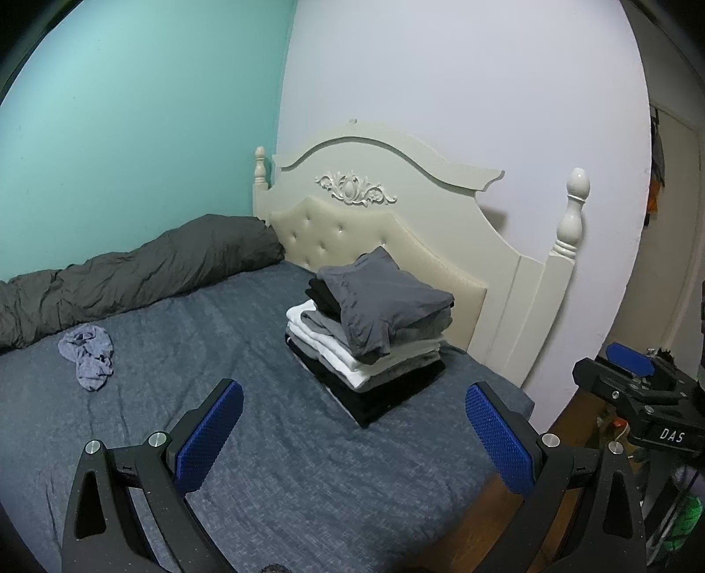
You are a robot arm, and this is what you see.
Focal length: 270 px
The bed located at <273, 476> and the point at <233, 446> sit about 12.3 centimeters from each other.
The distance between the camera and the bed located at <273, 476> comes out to 42.4 centimeters.
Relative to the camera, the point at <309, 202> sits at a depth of 104.6 centimeters.
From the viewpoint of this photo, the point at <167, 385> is 58.8 centimeters away.
